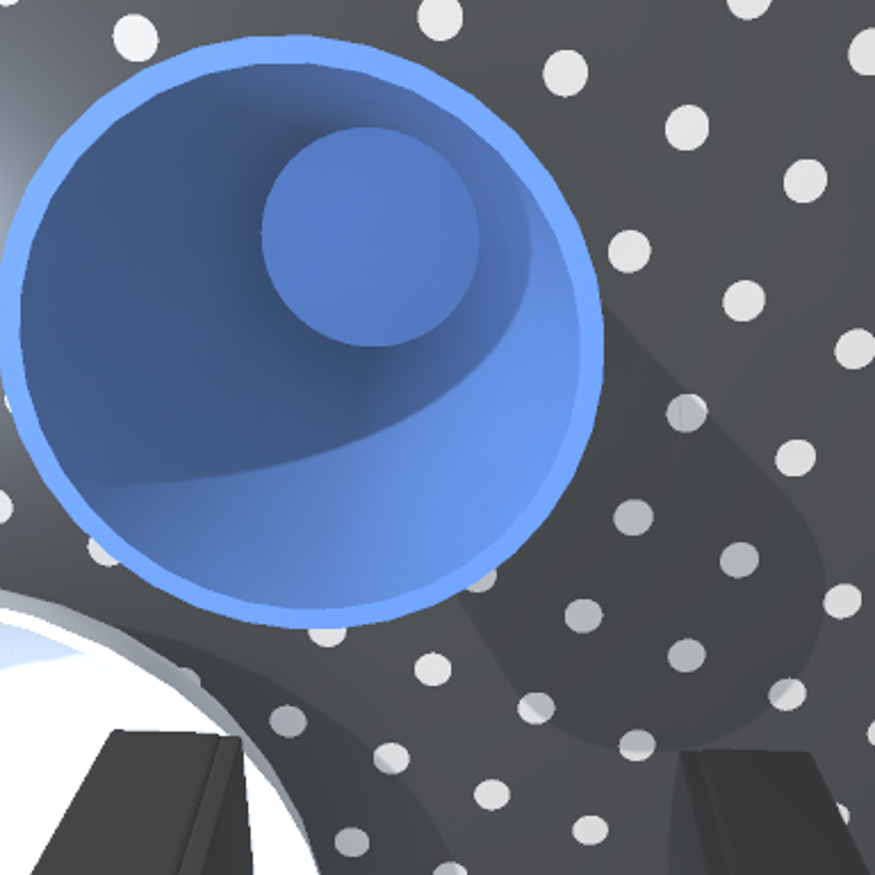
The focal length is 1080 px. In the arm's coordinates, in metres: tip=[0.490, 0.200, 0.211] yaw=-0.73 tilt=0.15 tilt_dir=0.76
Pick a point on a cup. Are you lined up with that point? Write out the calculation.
Cup: at (299, 331)
Where the gripper would land: (462, 403)
Error right in the image ≈ -0.036 m
Error up in the image ≈ 0.001 m
Image right, in the arm's axes = (cos(yaw), sin(yaw)) = (cos(-0.73), sin(-0.73)) = (0.745, -0.667)
Image up, in the arm's axes = (-sin(yaw), cos(yaw)) = (0.667, 0.745)
Move = error right * image right + error up * image up = -0.036 * (0.745, -0.667) + 0.001 * (0.667, 0.745) = (-0.026, 0.025) m
Goal = tip + move = (0.490, 0.200) + (-0.026, 0.025) = (0.464, 0.225) m
Distance to move = sqrt((-0.026)^2 + 0.025^2) = 0.036 m
Lined up (within 0.02 m)? 0.036 >= 0.02, so no
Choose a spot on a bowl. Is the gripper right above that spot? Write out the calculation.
Bowl: at (23, 728)
Where the gripper would land: (462, 403)
Error right in the image ≈ -0.109 m
Error up in the image ≈ -0.104 m
Image right, in the arm's axes = (cos(yaw), sin(yaw)) = (cos(-0.73), sin(-0.73)) = (0.745, -0.667)
Image up, in the arm's axes = (-sin(yaw), cos(yaw)) = (0.667, 0.745)
Move = error right * image right + error up * image up = -0.109 * (0.745, -0.667) + (-0.104) * (0.667, 0.745) = (-0.151, -0.005) m
Goal = tip + move = (0.490, 0.200) + (-0.151, -0.005) = (0.339, 0.195) m
Distance to move = sqrt((-0.151)^2 + (-0.005)^2) = 0.151 m
Lined up (within 0.02 m)? 0.151 >= 0.02, so no
